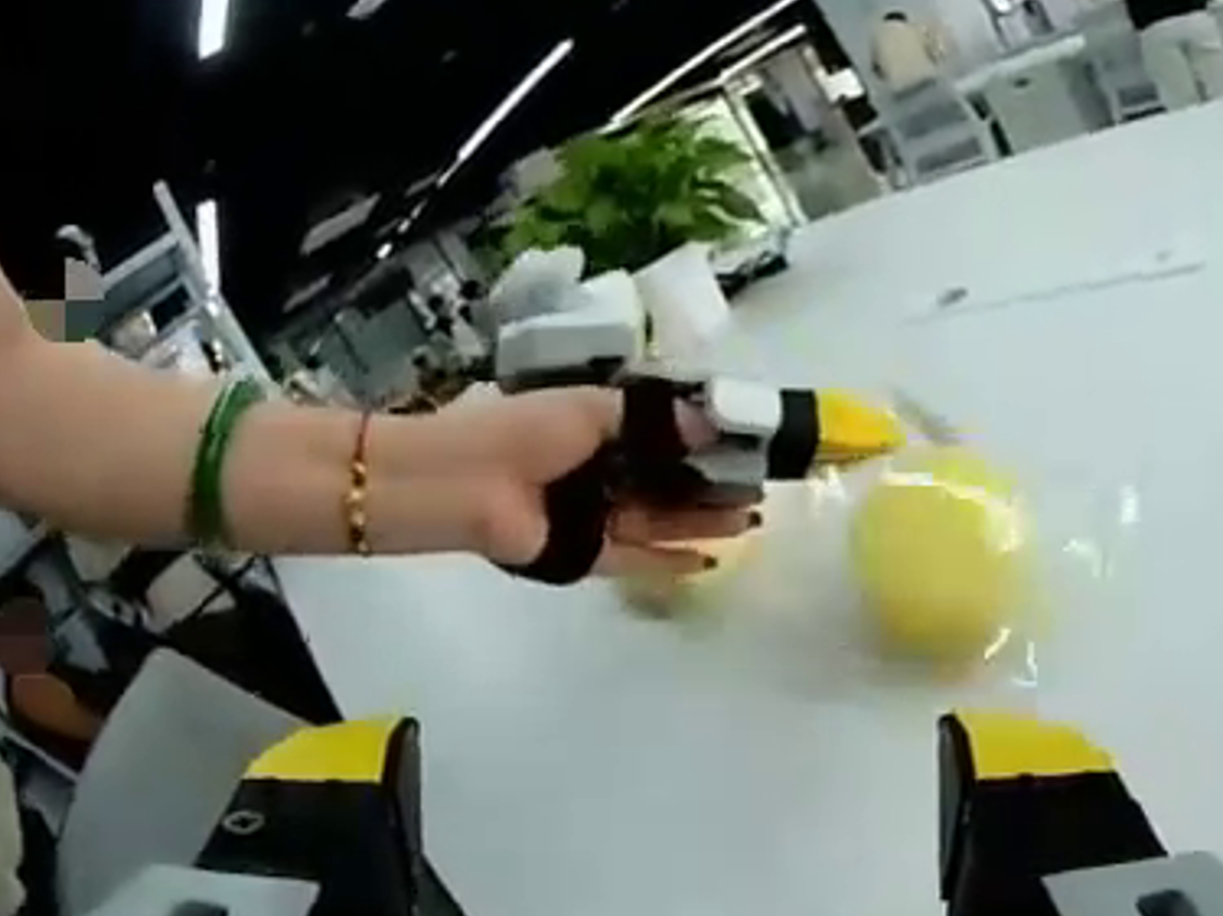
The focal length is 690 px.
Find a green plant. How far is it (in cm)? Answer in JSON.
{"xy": [640, 190], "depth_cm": 88.0}
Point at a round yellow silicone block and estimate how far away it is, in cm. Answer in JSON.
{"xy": [944, 529], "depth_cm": 25.5}
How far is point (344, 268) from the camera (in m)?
5.570
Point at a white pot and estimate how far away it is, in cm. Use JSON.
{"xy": [683, 295], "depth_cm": 93.9}
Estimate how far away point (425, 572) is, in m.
0.721
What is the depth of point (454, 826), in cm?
31.3
